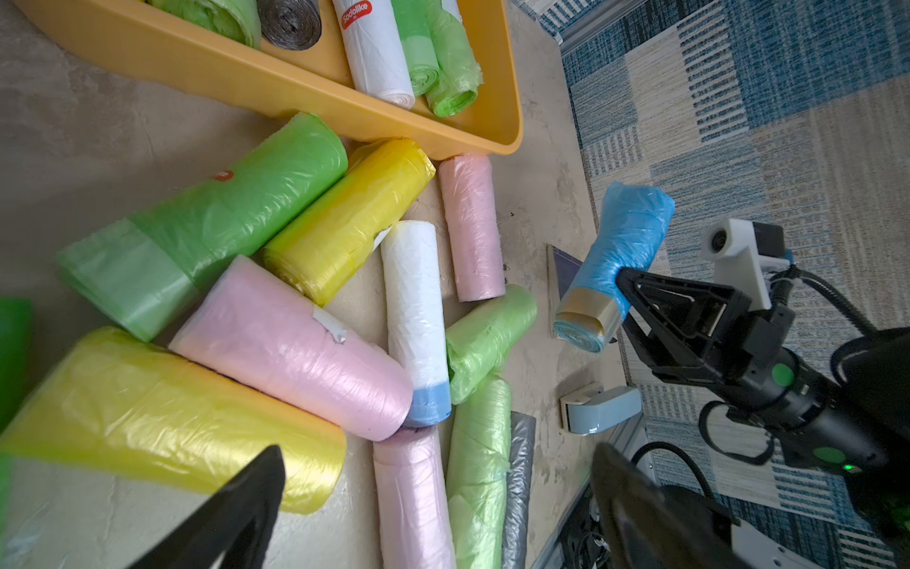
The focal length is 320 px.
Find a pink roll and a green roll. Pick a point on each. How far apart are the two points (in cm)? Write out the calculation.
Pink roll: at (257, 333), depth ≈ 15.2 cm
Green roll: at (150, 263), depth ≈ 13.6 cm
Difference in the image plane ≈ 4.8 cm
Depth difference = 15.2 - 13.6 = 1.6 cm
Straight-line distance = √(difference in the image plane² + depth difference²) = √(4.8² + 1.6²) = 5.1 cm
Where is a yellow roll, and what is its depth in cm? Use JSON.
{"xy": [128, 411], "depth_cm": 12.0}
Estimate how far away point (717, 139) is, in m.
0.543
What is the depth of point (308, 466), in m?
0.163
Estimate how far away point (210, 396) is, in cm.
14.3
